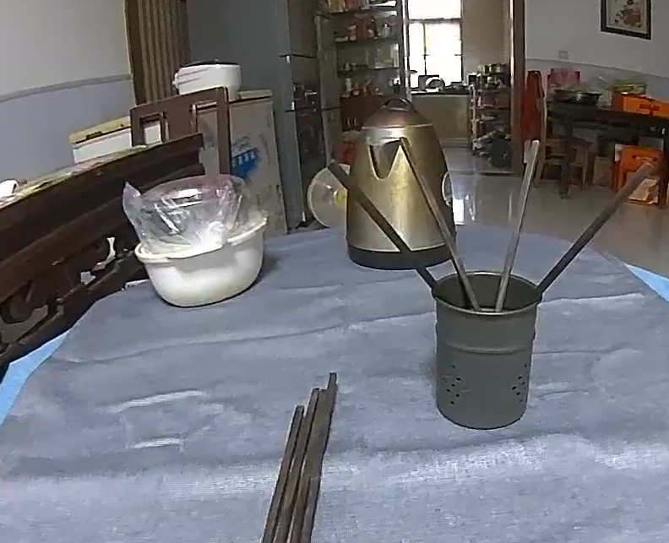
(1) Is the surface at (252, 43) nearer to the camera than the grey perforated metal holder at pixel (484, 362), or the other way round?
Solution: the grey perforated metal holder at pixel (484, 362)
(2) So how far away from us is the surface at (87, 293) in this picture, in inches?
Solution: 29.7 inches
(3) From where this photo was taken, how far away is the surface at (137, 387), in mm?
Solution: 487 millimeters
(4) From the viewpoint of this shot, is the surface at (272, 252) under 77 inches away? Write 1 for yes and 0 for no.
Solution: 1
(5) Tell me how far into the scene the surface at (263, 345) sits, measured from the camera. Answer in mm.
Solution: 532 millimeters
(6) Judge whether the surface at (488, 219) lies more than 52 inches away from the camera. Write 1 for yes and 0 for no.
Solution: 1
